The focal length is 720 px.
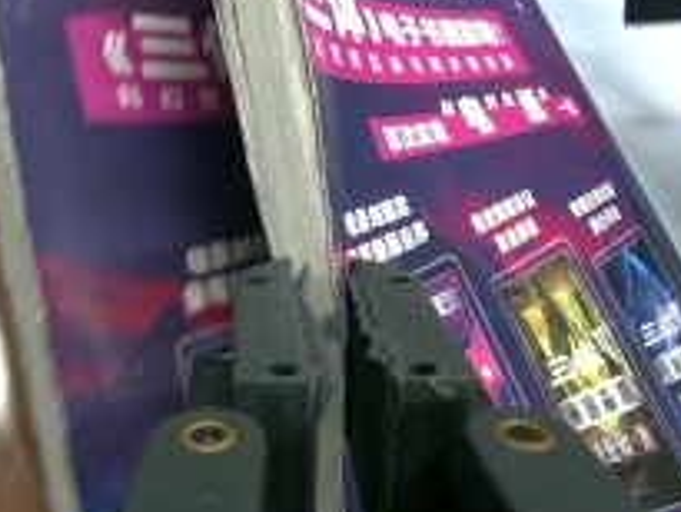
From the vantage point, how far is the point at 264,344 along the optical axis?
8.3 centimetres

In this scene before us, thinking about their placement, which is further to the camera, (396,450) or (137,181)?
(137,181)

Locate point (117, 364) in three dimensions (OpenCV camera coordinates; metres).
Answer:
(-0.037, 0.018, 0.115)

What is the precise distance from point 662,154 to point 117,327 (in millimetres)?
255

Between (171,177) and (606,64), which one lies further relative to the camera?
(606,64)

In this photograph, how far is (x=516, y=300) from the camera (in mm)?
169

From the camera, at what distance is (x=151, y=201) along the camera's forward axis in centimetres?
13.3

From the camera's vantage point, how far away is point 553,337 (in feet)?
0.561

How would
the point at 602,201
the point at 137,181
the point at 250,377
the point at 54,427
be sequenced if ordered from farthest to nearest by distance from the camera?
the point at 602,201 > the point at 137,181 > the point at 54,427 > the point at 250,377

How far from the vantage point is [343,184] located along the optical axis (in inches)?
5.44

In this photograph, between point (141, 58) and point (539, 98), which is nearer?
point (141, 58)

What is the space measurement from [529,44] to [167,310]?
17.0cm

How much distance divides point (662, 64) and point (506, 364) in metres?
0.258

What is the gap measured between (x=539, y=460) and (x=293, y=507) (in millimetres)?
27

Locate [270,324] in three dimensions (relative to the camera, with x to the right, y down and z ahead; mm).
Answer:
(-9, 8, 88)

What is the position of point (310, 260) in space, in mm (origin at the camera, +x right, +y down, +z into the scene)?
(-5, 1, 115)

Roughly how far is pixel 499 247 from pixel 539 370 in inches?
1.21

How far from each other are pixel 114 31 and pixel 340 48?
5.0 cm

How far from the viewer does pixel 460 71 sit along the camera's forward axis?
201mm

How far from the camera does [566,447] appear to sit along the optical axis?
0.228 feet

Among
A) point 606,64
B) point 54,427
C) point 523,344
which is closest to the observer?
point 54,427

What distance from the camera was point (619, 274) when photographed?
0.204 metres

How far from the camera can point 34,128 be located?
125 millimetres
